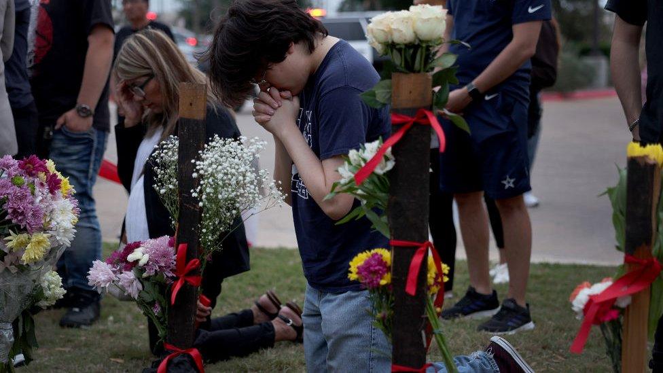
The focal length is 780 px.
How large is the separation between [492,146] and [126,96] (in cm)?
178

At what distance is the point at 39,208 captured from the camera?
257 cm

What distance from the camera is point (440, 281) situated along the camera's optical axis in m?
2.14

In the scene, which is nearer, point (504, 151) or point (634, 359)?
point (634, 359)

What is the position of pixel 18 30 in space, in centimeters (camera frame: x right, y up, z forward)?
(-157, 78, 392)

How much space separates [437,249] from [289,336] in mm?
1072

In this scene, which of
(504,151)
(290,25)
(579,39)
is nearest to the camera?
(290,25)

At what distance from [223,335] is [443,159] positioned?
144 centimetres

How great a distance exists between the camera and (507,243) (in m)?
3.99

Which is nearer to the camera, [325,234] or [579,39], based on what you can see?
[325,234]

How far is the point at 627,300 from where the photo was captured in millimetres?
1865

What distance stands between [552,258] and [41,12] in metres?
3.92

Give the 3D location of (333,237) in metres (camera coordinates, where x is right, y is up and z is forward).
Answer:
(0.01, -0.16, 2.49)

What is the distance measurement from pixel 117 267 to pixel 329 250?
0.80 meters

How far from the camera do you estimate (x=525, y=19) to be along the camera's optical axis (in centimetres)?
377

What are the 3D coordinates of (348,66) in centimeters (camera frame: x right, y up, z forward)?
(5, 36, 236)

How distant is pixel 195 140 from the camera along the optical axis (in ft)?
8.23

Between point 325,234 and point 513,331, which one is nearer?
point 325,234

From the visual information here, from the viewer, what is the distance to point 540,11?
3.76 meters

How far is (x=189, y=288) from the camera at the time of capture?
2.60 meters

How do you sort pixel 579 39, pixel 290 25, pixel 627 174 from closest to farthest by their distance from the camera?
pixel 627 174 < pixel 290 25 < pixel 579 39

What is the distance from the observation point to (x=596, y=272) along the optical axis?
5.30m

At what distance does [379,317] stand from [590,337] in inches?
88.2
